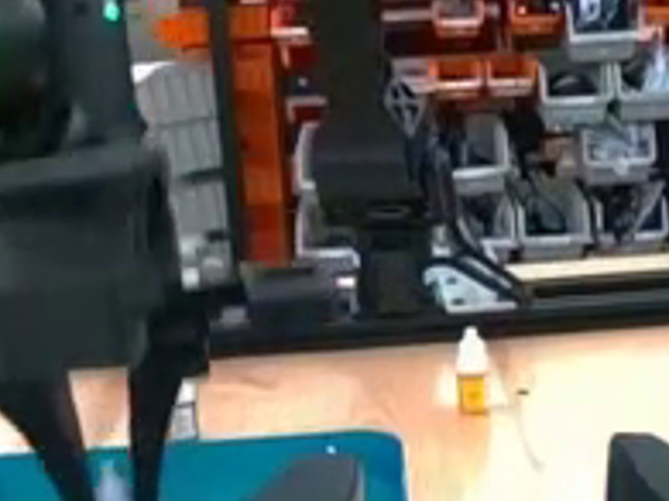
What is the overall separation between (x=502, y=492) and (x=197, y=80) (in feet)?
7.16

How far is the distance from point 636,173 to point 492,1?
18.38 inches

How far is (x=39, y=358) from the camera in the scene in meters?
0.34

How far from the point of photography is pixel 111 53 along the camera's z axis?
1.237 ft

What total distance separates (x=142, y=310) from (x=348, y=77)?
0.38m

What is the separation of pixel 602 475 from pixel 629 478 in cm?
47.8

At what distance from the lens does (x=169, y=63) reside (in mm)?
2663

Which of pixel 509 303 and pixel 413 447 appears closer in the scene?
pixel 413 447

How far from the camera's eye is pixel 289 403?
0.69 m

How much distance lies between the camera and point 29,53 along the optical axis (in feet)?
1.10

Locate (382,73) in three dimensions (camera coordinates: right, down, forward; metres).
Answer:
(0.031, -0.111, 0.697)

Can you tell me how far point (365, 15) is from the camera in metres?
0.67

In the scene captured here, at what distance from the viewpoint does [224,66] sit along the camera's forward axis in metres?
2.47

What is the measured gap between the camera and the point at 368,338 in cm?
78.0

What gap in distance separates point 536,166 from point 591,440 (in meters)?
1.86

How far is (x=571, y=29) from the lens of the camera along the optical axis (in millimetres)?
2190

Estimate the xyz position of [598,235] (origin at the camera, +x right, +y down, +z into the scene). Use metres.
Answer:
(0.574, -0.033, 2.350)

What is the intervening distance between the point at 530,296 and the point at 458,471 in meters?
0.25

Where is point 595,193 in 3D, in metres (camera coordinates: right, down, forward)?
(0.568, -0.122, 2.357)
